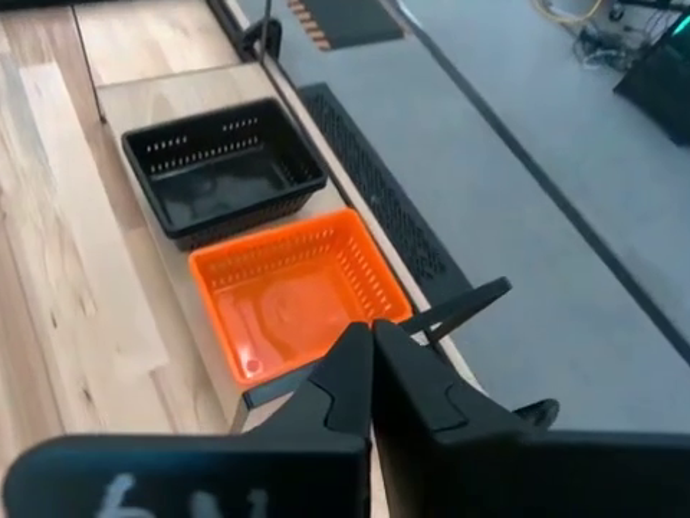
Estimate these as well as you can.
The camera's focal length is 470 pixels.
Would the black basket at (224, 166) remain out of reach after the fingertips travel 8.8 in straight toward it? Yes.
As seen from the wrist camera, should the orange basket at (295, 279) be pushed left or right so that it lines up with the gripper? Right.
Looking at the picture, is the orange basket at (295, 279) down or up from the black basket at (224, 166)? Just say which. Down.
